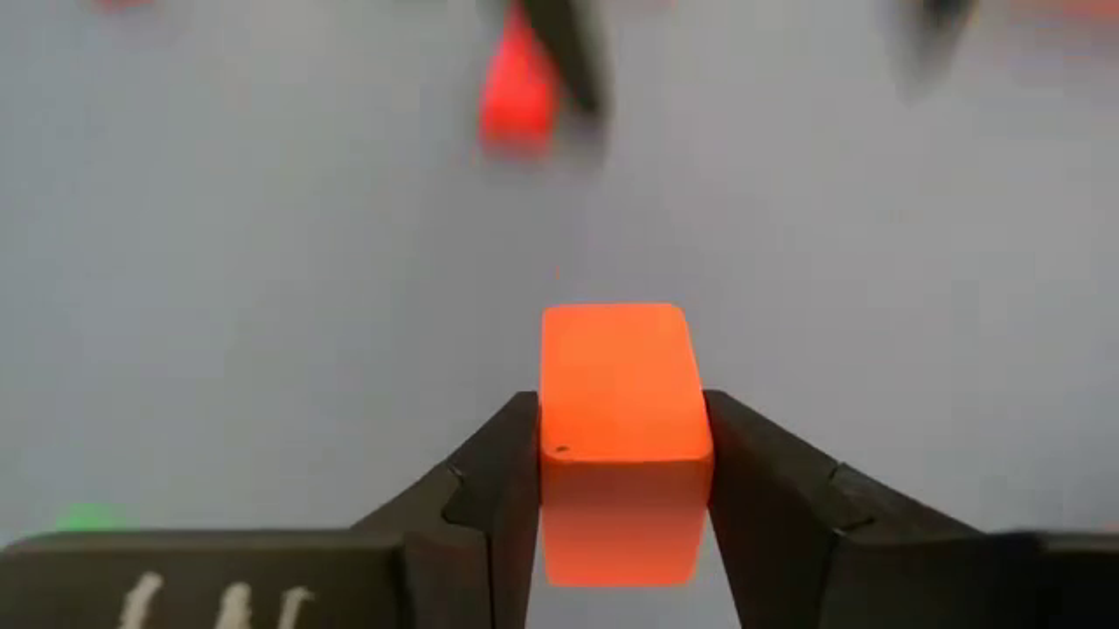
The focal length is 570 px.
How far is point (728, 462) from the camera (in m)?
0.09
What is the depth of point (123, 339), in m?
0.21
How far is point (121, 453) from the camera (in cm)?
19.0
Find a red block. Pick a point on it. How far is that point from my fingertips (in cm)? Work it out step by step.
Where the fingertips would meet: at (616, 413), depth: about 10.9 cm
Red block: at (623, 406), depth: about 9.8 cm
Forward = object depth - fingertip depth = 9.8 - 10.9 = -1.1 cm
Right of the fingertips: about 0.0 cm
Down from the fingertips: about -0.3 cm
Distance = sqrt(forward^2 + right^2 + down^2) = sqrt((-1.1)^2 + 0.0^2 + (-0.3)^2) = 1.1 cm
